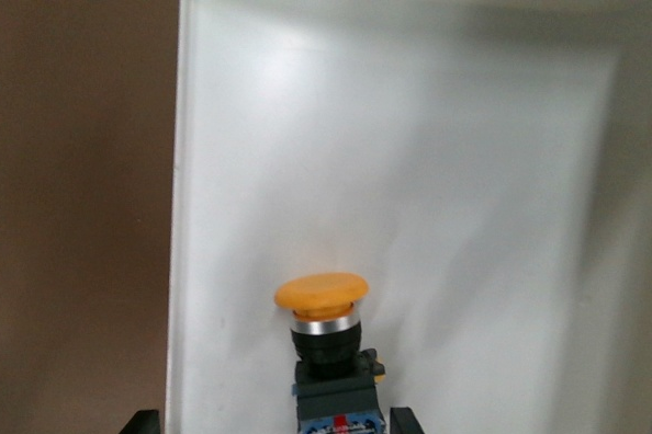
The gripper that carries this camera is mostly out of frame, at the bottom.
- aim check on the button at pixel column 329, row 361, tolerance 0.4 in
- Nope
- Looking down the gripper's axis, how far ahead of the tips is the button at pixel column 329, row 361, in inches?
- 1.0 in
